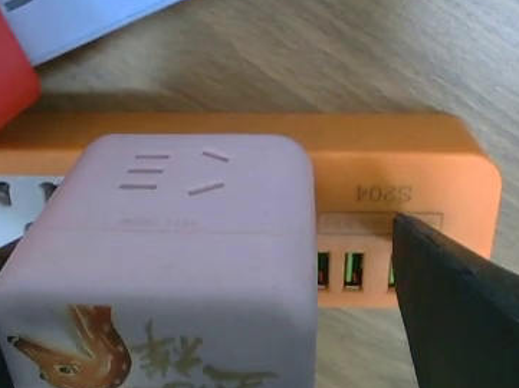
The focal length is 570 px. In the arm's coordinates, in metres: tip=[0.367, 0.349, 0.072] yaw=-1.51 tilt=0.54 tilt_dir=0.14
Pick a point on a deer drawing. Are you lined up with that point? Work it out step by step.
Deer drawing: at (91, 375)
Where the gripper would land: (231, 231)
Error right in the picture ~ -0.020 m
Error up in the picture ~ -0.001 m
Picture right, in the arm's axes = (cos(yaw), sin(yaw)) = (cos(-1.51), sin(-1.51)) = (0.061, -0.998)
Picture up, in the arm's axes = (-sin(yaw), cos(yaw)) = (0.998, 0.061)
Move = error right * picture right + error up * picture up = -0.020 * (0.061, -0.998) + (-0.001) * (0.998, 0.061) = (-0.002, 0.020) m
Goal = tip + move = (0.367, 0.349) + (-0.002, 0.020) = (0.365, 0.369) m
Length of the move = sqrt((-0.002)**2 + 0.020**2) = 0.02010 m
Lined up (within 0.02 m)? 0.02010 >= 0.02, so no
